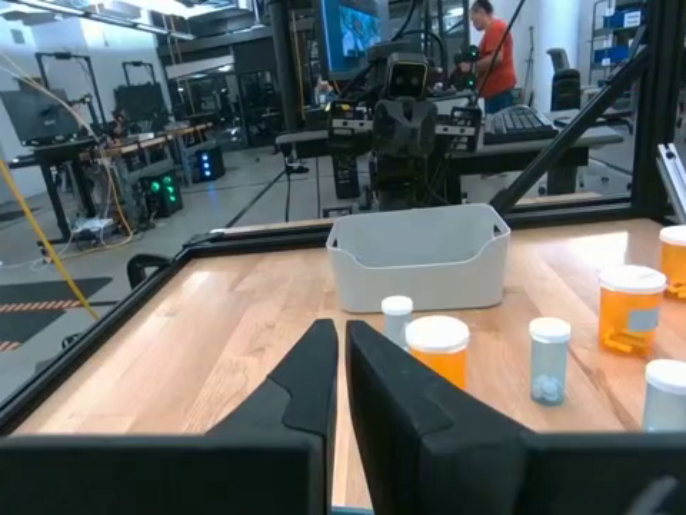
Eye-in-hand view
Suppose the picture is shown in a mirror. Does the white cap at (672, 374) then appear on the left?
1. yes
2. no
1
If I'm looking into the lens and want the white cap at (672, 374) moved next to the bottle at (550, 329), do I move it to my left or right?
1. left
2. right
2
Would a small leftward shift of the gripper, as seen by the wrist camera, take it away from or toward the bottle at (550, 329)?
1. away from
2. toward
1
